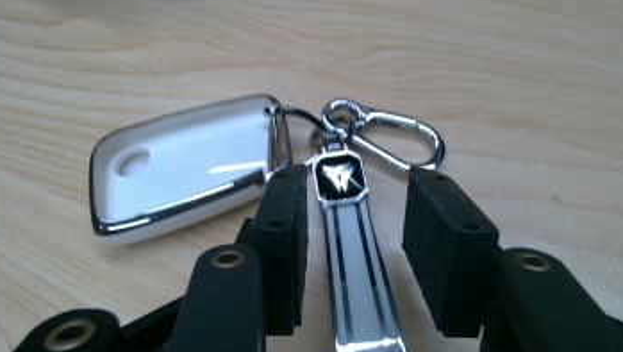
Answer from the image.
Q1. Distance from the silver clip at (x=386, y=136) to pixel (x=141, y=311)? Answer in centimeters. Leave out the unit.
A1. 10.0

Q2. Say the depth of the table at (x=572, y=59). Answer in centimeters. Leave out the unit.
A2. 15.6

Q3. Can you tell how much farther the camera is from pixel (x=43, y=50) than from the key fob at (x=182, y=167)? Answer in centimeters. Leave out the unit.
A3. 5.6

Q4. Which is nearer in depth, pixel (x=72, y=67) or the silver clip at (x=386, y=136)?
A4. silver clip at (x=386, y=136)

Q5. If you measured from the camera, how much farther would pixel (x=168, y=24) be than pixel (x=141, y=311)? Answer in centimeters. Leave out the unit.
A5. 7.1

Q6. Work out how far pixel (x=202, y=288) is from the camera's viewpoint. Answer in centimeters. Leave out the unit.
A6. 6.3

